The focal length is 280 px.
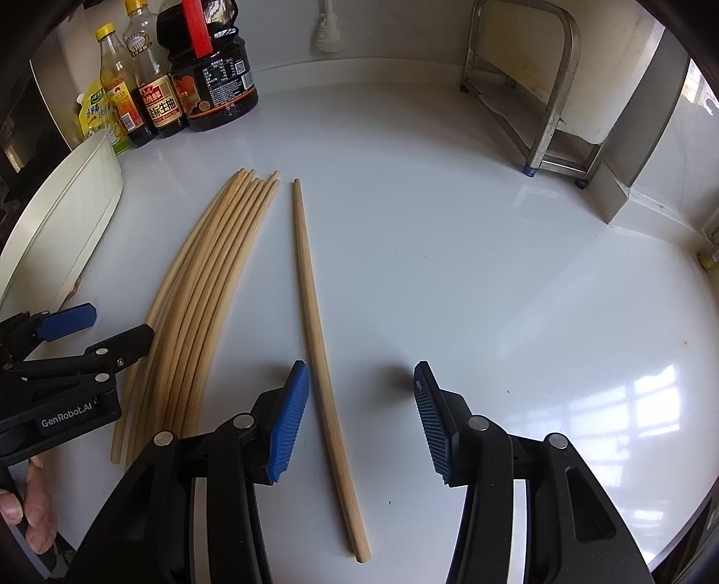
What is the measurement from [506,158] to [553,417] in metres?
0.220

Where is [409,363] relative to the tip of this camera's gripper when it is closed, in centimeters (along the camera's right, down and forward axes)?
(2.2, -0.9, 0.1)

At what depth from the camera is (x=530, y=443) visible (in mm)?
69

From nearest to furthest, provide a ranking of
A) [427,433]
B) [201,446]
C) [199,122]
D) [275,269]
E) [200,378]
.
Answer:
1. [201,446]
2. [427,433]
3. [200,378]
4. [275,269]
5. [199,122]

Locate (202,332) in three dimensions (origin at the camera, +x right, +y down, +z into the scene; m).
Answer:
(-0.087, 0.015, 0.134)

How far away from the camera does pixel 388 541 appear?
0.303 feet

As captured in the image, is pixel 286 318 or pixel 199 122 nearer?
pixel 286 318

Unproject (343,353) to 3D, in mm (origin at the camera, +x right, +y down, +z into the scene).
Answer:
(-8, 23, 134)

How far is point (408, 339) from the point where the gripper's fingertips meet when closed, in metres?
0.031

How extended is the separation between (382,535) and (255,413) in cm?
8.3

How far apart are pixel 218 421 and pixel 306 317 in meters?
0.072

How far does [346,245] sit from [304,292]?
0.127 feet

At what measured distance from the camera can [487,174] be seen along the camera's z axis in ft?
0.634

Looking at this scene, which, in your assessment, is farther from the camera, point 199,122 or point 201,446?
point 199,122

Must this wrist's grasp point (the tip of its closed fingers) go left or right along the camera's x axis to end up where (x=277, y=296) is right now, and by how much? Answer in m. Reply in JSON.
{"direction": "left", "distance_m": 0.047}

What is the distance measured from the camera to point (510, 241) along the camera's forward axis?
0.532 ft

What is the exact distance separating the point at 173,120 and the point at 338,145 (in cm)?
27.0

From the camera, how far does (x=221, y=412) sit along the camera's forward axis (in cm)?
12.1

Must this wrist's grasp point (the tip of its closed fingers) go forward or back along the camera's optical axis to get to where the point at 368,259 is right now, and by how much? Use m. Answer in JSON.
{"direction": "forward", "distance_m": 0.028}

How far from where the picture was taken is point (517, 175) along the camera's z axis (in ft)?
0.638

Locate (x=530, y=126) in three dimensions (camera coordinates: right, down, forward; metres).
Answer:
(0.177, -0.188, 0.202)

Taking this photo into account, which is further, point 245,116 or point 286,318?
point 245,116

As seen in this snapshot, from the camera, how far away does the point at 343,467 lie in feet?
0.355

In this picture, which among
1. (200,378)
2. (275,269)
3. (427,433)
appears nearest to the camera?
(427,433)

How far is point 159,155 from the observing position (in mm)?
246

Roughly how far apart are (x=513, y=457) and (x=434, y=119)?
0.978 ft

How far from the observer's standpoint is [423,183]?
0.611 ft
